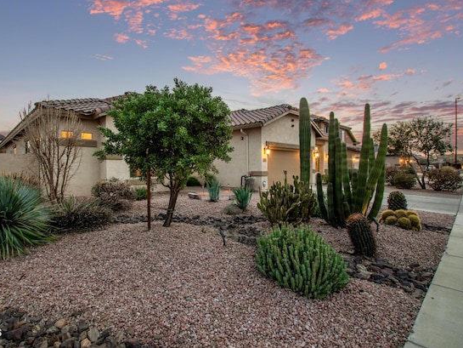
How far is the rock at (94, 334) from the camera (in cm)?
244.9
